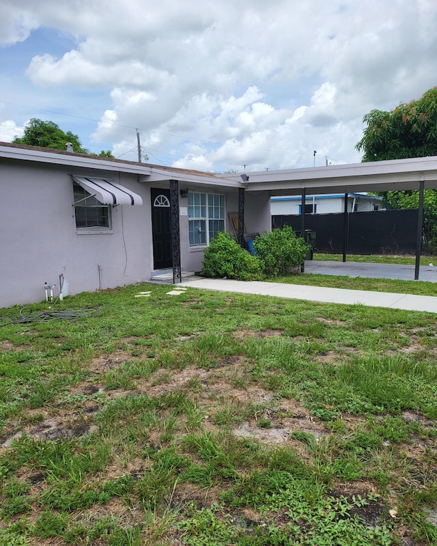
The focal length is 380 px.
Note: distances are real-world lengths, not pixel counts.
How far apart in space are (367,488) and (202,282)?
7972 mm

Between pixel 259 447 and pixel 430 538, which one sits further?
pixel 259 447

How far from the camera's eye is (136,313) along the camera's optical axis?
6750 mm

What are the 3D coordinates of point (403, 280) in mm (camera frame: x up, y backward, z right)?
(-198, -10141, 4877)

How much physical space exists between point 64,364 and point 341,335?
3542mm

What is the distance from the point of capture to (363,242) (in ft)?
59.8

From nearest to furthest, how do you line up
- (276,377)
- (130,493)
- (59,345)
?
(130,493)
(276,377)
(59,345)

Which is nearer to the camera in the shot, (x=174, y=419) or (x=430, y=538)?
(x=430, y=538)

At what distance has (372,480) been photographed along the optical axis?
7.91 ft

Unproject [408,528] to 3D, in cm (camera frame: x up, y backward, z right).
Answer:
(-136, -205, 101)

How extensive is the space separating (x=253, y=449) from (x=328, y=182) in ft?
32.6

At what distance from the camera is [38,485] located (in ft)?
7.95

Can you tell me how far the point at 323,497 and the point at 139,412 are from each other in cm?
165

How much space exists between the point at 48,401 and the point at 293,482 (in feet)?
7.67

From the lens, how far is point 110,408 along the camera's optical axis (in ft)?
10.8

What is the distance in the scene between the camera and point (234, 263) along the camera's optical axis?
35.0 feet

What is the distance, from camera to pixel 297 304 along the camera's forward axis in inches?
288

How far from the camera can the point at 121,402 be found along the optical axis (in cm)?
340

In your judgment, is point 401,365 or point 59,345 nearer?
point 401,365

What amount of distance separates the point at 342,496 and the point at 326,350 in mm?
2499

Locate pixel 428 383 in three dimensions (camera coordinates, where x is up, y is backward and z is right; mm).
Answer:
(-1064, -3693, 2019)

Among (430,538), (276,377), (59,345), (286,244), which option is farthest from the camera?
(286,244)

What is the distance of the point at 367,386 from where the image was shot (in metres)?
3.60
